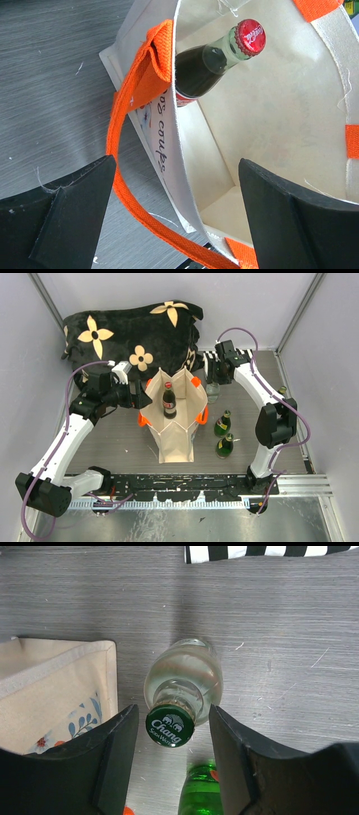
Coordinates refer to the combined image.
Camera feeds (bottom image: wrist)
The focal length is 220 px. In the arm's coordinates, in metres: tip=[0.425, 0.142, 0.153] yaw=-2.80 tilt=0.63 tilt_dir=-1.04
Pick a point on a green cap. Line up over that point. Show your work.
Green cap: at (170, 726)
Spot straight below the gripper: (173, 709)
Gap right in the picture ≈ 0.003 m
Gap up in the picture ≈ 0.003 m
Picture right, in the arm's axes = (cos(yaw), sin(yaw)) = (cos(-2.80), sin(-2.80)) = (-0.942, -0.335)
Picture up, in the arm's axes = (-sin(yaw), cos(yaw)) = (0.335, -0.942)
Move = gap right × picture right + gap up × picture up = 0.003 × (-0.942, -0.335) + 0.003 × (0.335, -0.942) = (-0.002, -0.004) m
Goal = tip + move = (0.425, 0.142) + (-0.002, -0.004) = (0.423, 0.138) m
Length of the move = √((-0.002)² + (-0.004)²) = 0.004 m
Lined up already (within 0.02 m)? 0.004 < 0.02, so yes
